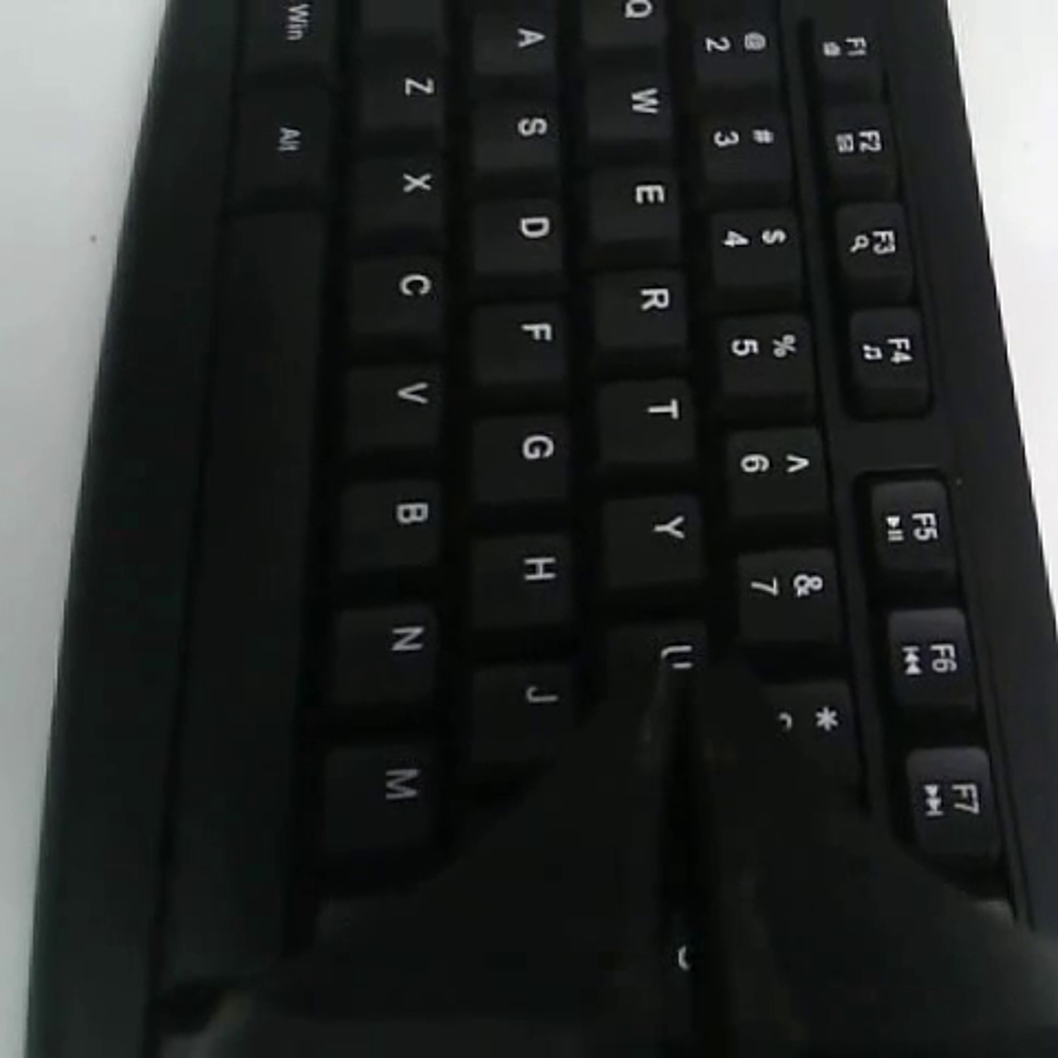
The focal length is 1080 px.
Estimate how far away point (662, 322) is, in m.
0.171
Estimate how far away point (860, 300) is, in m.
0.173
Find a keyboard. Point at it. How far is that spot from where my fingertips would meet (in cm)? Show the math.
Where the fingertips would meet: pixel (680, 790), depth ≈ 12.0 cm
Keyboard: pixel (558, 351), depth ≈ 17.0 cm
Forward = object depth - fingertip depth = 17.0 - 12.0 = 5.0 cm
Right of the fingertips ≈ -1.8 cm
Down from the fingertips ≈ -5.5 cm
Straight-line distance = √(forward² + right² + down²) = √(5.0² + (-1.8)² + (-5.5)²) = 7.6 cm
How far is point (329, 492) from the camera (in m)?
0.164
